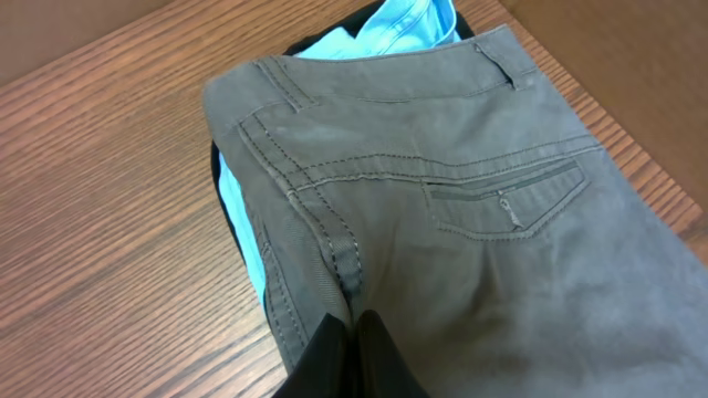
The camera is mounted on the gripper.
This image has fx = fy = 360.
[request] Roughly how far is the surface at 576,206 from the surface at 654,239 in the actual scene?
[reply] 4.7 centimeters
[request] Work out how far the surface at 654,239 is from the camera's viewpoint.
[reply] 21.5 centimeters
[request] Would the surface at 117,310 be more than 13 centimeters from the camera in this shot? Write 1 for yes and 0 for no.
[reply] 1
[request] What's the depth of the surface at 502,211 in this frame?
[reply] 22.2 centimeters
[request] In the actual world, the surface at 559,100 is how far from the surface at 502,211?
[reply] 9.4 centimeters
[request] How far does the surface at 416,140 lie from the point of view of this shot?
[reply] 22.8 centimeters
